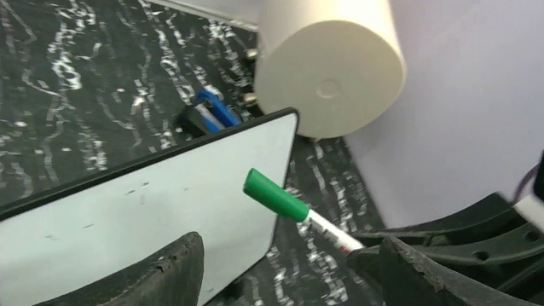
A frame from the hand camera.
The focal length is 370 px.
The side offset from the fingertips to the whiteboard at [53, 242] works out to 5 inches to the left.
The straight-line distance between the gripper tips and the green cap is 2 inches.
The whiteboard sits 8 inches from the camera.
